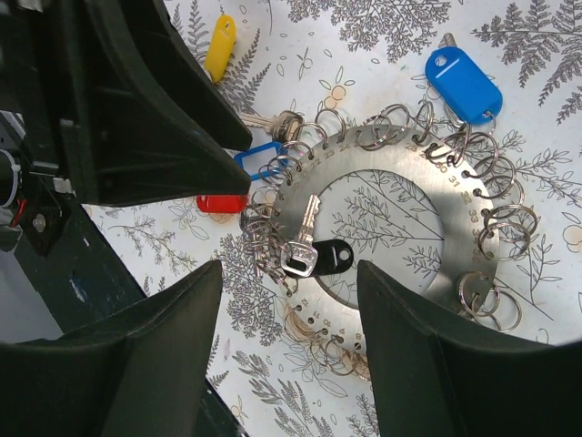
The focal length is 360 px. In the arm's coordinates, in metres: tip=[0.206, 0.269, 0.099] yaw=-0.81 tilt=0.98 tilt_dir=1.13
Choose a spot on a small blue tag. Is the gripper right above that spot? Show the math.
Small blue tag: pixel (464, 86)
Going straight down, the gripper lands at: (354, 254)
Error right in the image ≈ 0.063 m
Error up in the image ≈ 0.092 m
Image right, in the arm's axes = (cos(yaw), sin(yaw)) = (cos(-0.81), sin(-0.81)) = (0.689, -0.724)
Image up, in the arm's axes = (-sin(yaw), cos(yaw)) = (0.724, 0.689)
Move = error right · image right + error up · image up = 0.063 · (0.689, -0.724) + 0.092 · (0.724, 0.689) = (0.110, 0.018) m
New position = tip + move = (0.206, 0.269) + (0.110, 0.018) = (0.316, 0.287) m
Length of the move = √(0.110² + 0.018²) = 0.111 m
Lined up (within 0.02 m)? 0.111 ≥ 0.02, so no
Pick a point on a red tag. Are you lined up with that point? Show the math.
Red tag: pixel (209, 204)
Going straight down, the gripper lands at: (354, 254)
Error right in the image ≈ -0.112 m
Error up in the image ≈ 0.035 m
Image right, in the arm's axes = (cos(yaw), sin(yaw)) = (cos(-0.81), sin(-0.81)) = (0.689, -0.724)
Image up, in the arm's axes = (-sin(yaw), cos(yaw)) = (0.724, 0.689)
Move = error right · image right + error up · image up = -0.112 · (0.689, -0.724) + 0.035 · (0.724, 0.689) = (-0.052, 0.105) m
New position = tip + move = (0.206, 0.269) + (-0.052, 0.105) = (0.154, 0.374) m
Length of the move = √((-0.052)² + 0.105²) = 0.117 m
Lined up (within 0.02 m)? 0.117 ≥ 0.02, so no
